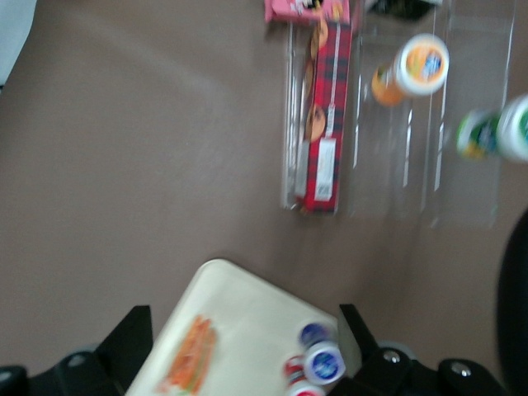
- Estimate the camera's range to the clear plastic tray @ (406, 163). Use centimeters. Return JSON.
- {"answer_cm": 51.5}
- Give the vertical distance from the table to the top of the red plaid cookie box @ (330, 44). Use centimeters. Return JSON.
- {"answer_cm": 11.3}
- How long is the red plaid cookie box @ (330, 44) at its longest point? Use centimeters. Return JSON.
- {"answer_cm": 23.2}
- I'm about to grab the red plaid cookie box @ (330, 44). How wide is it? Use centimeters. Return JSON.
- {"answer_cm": 4.8}
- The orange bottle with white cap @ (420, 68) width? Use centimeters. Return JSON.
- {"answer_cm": 5.6}
